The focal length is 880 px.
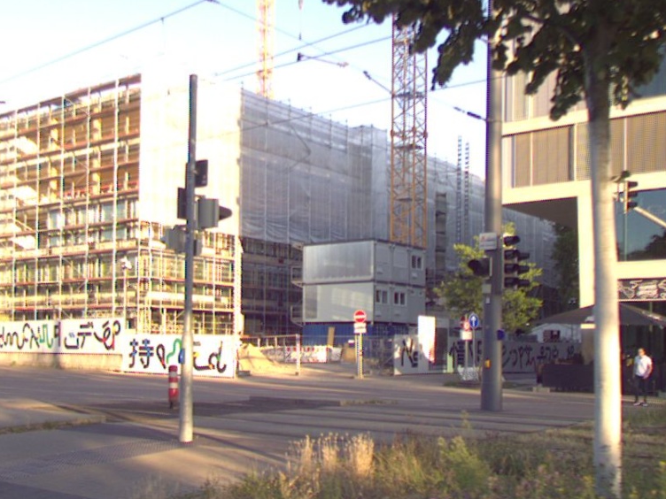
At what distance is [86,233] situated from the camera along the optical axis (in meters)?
67.0

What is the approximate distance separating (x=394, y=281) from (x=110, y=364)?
22.9m

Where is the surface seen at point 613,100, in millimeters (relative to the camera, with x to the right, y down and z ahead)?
(1714, -887, 5732)

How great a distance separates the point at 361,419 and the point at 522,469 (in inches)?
285

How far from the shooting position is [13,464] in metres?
9.37

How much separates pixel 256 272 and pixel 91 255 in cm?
1529

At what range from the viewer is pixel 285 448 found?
412 inches

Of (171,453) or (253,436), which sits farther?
(253,436)

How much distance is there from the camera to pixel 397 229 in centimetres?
7369

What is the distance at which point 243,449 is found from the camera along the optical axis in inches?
404

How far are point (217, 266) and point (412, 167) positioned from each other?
17.5 m

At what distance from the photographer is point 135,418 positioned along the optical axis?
49.5 ft

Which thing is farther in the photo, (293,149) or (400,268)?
(293,149)

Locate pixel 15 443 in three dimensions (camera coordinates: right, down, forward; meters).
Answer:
(-4.11, 2.44, 10.98)

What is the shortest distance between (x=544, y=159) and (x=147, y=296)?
3266 cm

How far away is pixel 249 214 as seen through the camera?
7151 cm

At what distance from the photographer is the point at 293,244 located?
7621 cm

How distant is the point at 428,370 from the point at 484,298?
1049cm

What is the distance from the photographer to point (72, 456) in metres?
9.77

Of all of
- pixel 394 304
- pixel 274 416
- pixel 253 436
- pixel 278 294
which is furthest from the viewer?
pixel 278 294

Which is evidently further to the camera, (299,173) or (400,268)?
(299,173)

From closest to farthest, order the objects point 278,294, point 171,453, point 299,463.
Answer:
point 299,463, point 171,453, point 278,294

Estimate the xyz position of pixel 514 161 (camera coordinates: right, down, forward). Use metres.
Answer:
(8.46, -3.97, 43.00)
